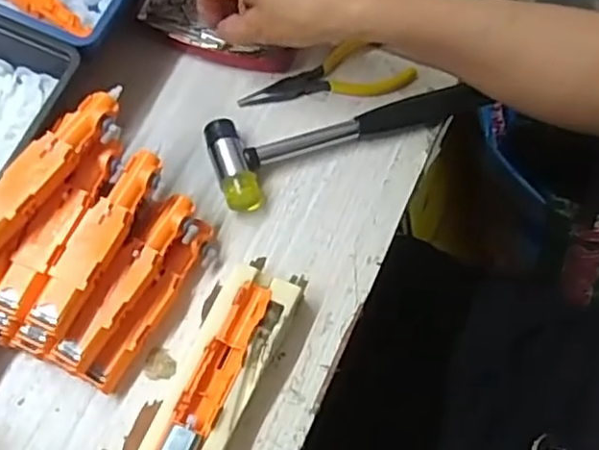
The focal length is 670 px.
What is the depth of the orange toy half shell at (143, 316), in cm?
40.9
